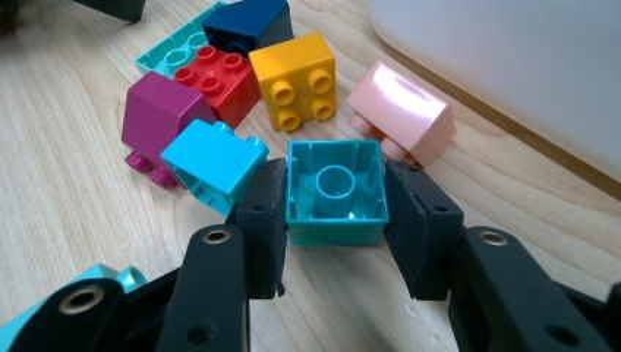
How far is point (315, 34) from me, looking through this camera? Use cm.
Approximately 13.3 cm.
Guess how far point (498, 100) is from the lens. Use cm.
About 12.4 cm.
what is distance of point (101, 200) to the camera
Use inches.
Somewhere near 5.5 in.
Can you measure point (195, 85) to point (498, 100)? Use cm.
~12.7 cm
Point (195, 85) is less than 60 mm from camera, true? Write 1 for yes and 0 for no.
0
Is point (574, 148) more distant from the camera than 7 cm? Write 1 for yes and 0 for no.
1
